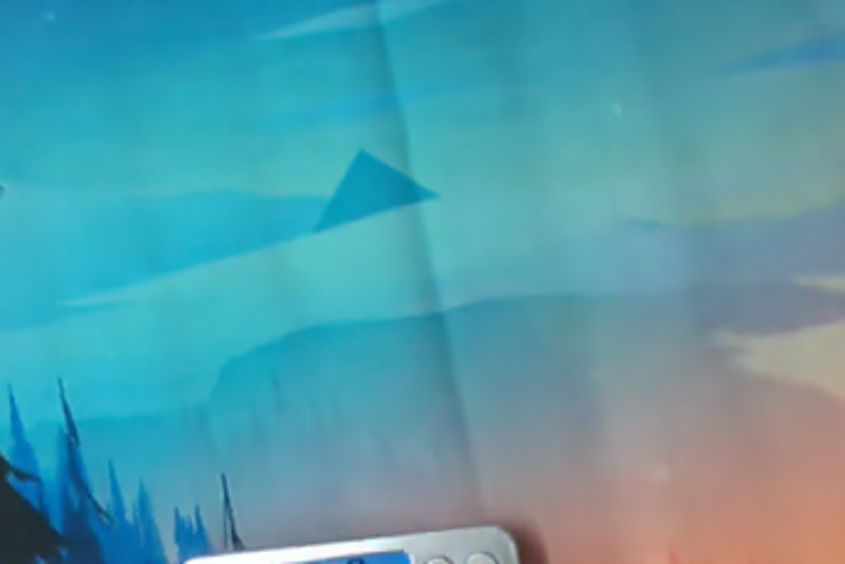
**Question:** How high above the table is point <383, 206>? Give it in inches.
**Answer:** 0.0 inches.

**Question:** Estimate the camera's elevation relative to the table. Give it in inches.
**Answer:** 12.8 inches.

